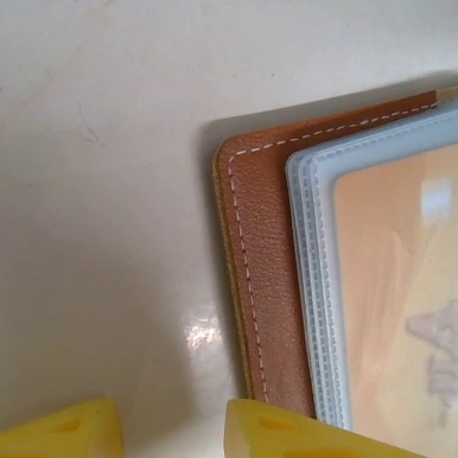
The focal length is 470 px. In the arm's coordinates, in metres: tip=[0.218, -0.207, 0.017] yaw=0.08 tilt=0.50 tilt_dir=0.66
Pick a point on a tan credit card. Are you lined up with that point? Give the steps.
Tan credit card: pixel (427, 298)
Going straight down, the gripper lands at: (162, 414)
Gap right in the picture: about 0.062 m
Gap up in the picture: about 0.019 m
Picture right, in the arm's axes = (cos(yaw), sin(yaw)) = (cos(0.08), sin(0.08)) = (0.997, 0.080)
Picture up, in the arm's axes = (-sin(yaw), cos(yaw)) = (-0.080, 0.997)
Move = gap right * picture right + gap up * picture up = 0.062 * (0.997, 0.080) + 0.019 * (-0.080, 0.997) = (0.060, 0.024) m
New position = tip + move = (0.218, -0.207) + (0.060, 0.024) = (0.278, -0.183) m
Distance to move = sqrt(0.060^2 + 0.024^2) = 0.065 m
Lined up (within 0.02 m)? 0.065 >= 0.02, so no
